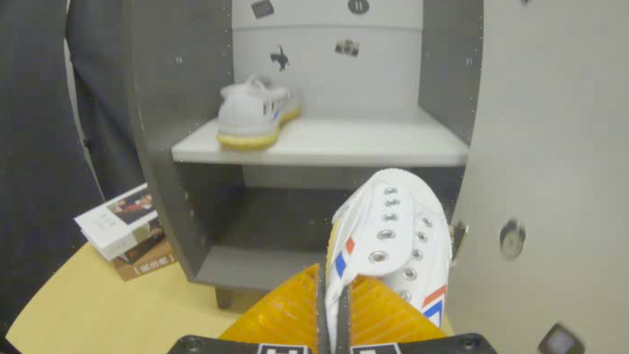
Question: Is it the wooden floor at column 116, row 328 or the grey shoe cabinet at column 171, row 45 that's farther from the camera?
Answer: The wooden floor

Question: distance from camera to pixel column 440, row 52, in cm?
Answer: Approximately 36.5 cm

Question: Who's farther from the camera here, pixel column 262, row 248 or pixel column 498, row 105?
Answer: Pixel column 262, row 248

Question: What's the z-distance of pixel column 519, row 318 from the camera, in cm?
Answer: Approximately 17.7 cm

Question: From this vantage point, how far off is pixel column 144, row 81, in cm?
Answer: Approximately 25.6 cm

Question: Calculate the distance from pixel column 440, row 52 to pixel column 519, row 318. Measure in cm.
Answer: Approximately 40.3 cm

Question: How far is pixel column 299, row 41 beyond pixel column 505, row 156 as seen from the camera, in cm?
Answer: Approximately 22.8 cm

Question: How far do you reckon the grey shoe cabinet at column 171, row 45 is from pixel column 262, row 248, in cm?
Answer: Approximately 34.5 cm

